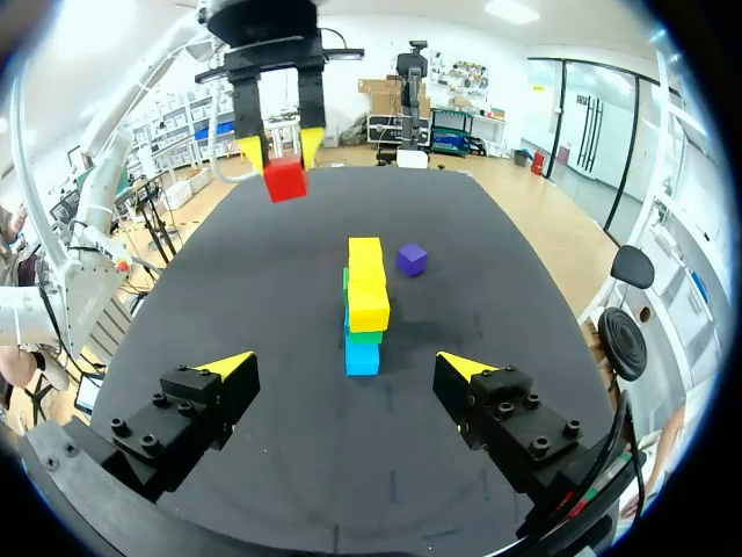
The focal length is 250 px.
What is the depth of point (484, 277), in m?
0.326
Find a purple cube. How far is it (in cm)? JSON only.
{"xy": [410, 255], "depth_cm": 32.0}
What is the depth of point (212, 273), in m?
0.339
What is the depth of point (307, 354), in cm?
24.5
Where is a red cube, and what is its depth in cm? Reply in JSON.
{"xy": [284, 174], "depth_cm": 17.8}
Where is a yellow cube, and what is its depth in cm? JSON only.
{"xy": [369, 310], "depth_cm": 18.2}
